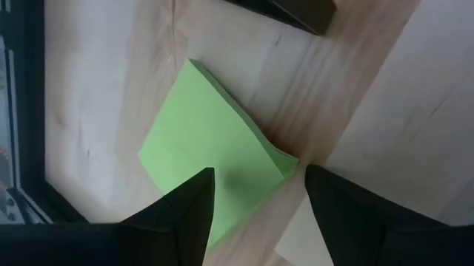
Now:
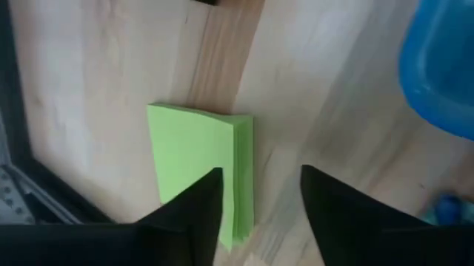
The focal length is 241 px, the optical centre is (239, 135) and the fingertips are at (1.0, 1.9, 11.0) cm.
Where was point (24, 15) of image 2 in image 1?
[57, 18]
